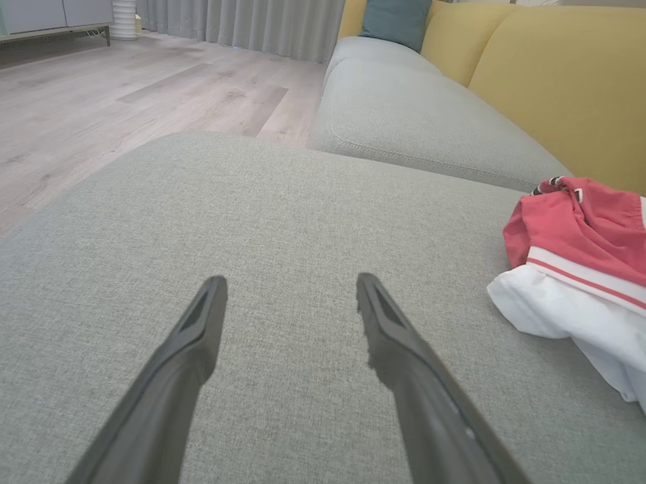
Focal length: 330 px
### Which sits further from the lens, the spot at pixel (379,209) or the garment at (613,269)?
The spot at pixel (379,209)

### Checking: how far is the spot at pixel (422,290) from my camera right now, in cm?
25.3 centimetres

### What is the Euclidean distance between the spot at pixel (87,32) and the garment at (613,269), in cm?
351.9 centimetres

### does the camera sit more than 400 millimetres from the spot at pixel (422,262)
No

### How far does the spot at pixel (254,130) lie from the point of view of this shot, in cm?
151.0 centimetres

